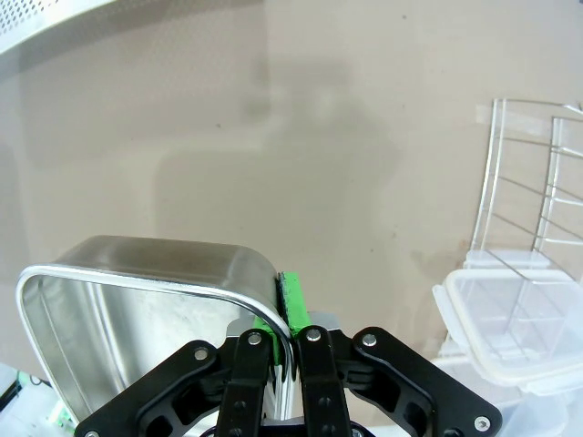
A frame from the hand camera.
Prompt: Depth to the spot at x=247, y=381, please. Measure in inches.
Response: 3.3

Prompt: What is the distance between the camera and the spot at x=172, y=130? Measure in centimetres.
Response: 28.3

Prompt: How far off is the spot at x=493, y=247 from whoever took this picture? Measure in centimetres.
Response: 30.9

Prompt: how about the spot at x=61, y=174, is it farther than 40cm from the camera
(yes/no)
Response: no

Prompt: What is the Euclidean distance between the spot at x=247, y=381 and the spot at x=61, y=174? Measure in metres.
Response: 0.336

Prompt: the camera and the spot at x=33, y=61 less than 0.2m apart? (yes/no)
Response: no

